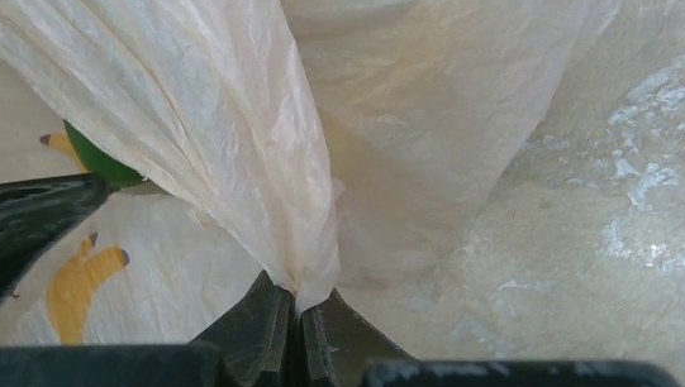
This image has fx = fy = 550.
Operator: Tell me the distance between the camera and the surface at (361, 70).
1: 23.5 centimeters
2: 51.1 centimeters
3: 34.6 centimeters
4: 15.9 centimeters
Robot: 1: 23.5 centimeters
Operator: Tell me which of the surface at (295, 367) and the surface at (451, 27) sits nearer to the lens.
1: the surface at (295, 367)
2: the surface at (451, 27)
Robot: 1: the surface at (295, 367)
Operator: Which is the more faraway one, the surface at (608, 211) or the surface at (24, 192)?
1: the surface at (608, 211)
2: the surface at (24, 192)
Robot: 1: the surface at (608, 211)
